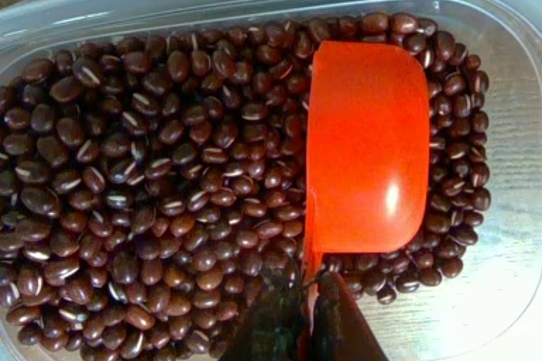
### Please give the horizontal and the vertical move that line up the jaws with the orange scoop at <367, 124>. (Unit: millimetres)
right by 13 mm and up by 26 mm

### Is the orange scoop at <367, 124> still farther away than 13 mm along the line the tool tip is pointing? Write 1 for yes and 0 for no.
1

